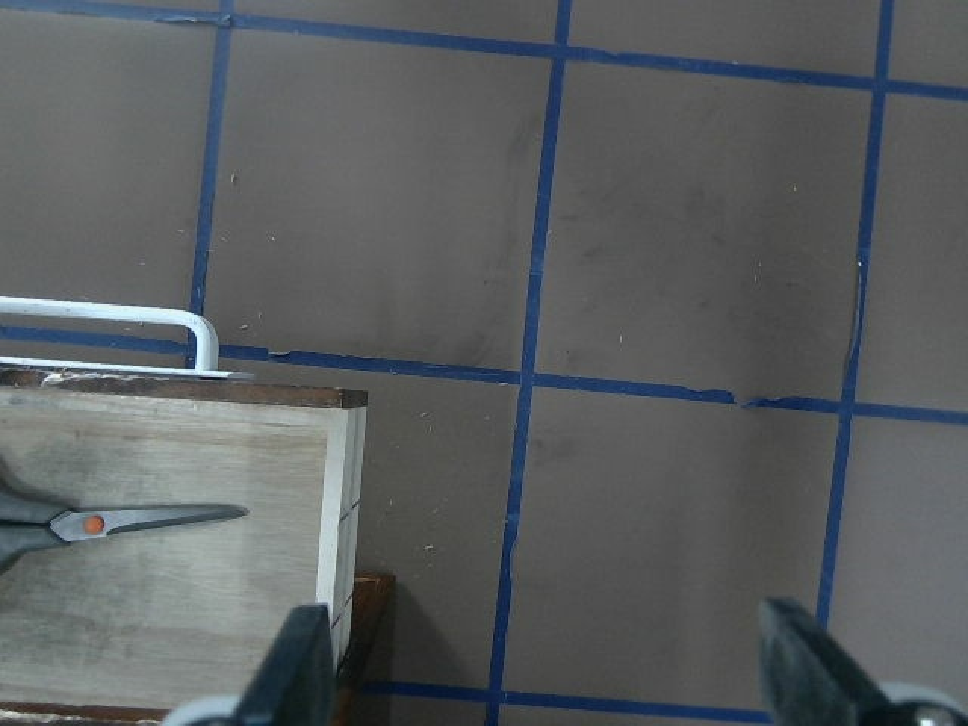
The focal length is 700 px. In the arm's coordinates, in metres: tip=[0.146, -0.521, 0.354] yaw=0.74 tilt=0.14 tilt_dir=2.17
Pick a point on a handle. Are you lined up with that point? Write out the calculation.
Handle: at (15, 306)
Where the gripper would land: (499, 461)
Offset right in the picture ≈ -0.254 m
Offset up in the picture ≈ 0.101 m
Picture right, in the arm's axes = (cos(yaw), sin(yaw)) = (cos(0.74), sin(0.74)) = (0.738, 0.674)
Picture up, in the arm's axes = (-sin(yaw), cos(yaw)) = (-0.674, 0.738)
Move = offset right × picture right + offset up × picture up = -0.254 × (0.738, 0.674) + 0.101 × (-0.674, 0.738) = (-0.256, -0.097) m
Target = tip + move = (0.146, -0.521) + (-0.256, -0.097) = (-0.110, -0.618) m
Distance to move = √((-0.256)² + (-0.097)²) = 0.274 m
Lined up (within 0.02 m)? 0.274 ≥ 0.02, so no
